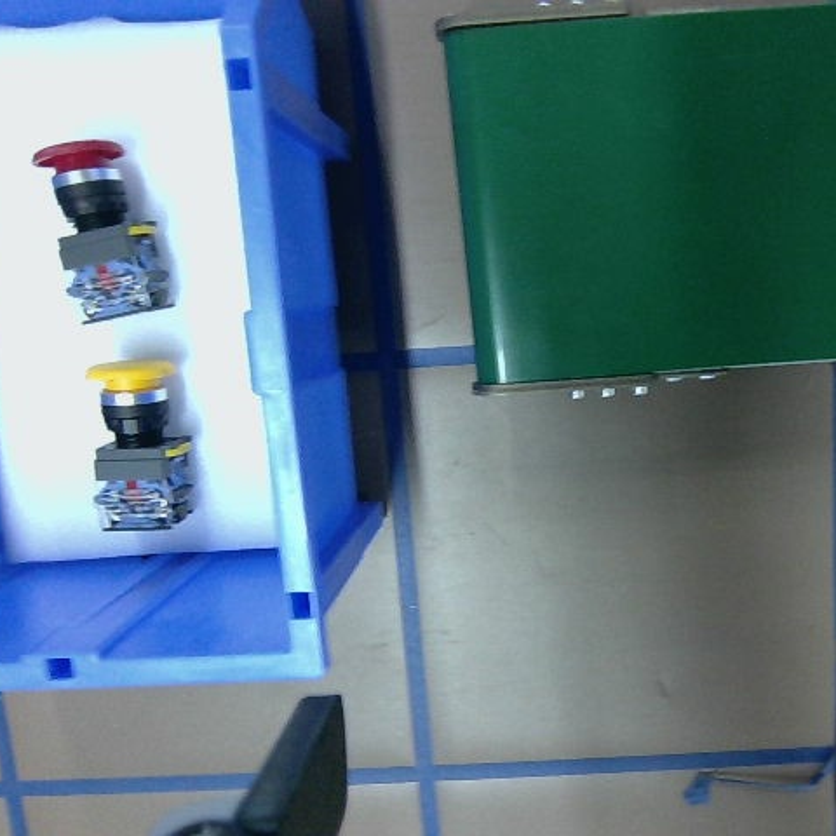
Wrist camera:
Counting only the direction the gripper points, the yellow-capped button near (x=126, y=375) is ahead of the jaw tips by 0.213 m.
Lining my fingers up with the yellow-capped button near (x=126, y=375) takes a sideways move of 0.200 m to the left.
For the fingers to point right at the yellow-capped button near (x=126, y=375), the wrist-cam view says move up.
